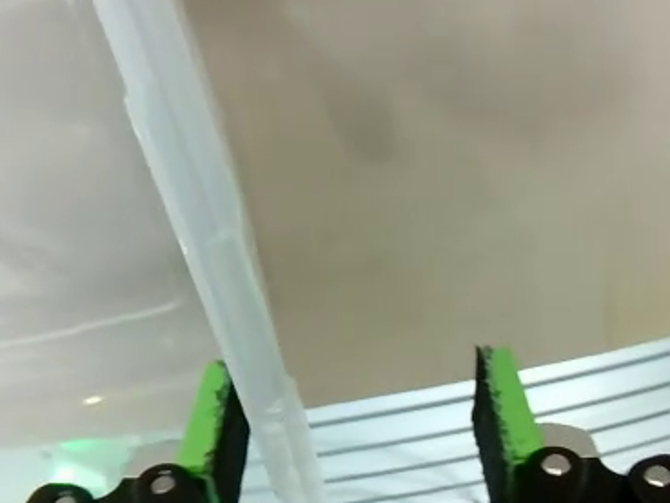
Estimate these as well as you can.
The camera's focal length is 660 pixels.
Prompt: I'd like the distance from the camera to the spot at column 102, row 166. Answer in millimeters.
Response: ~191 millimeters

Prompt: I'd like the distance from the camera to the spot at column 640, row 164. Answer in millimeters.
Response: ~193 millimeters

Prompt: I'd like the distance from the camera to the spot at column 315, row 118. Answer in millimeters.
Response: ~185 millimeters

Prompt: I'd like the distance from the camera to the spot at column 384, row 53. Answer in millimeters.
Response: ~176 millimeters

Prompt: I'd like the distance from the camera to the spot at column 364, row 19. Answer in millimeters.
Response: ~171 millimeters

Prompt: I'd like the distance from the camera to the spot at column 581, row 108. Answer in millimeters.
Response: ~184 millimeters

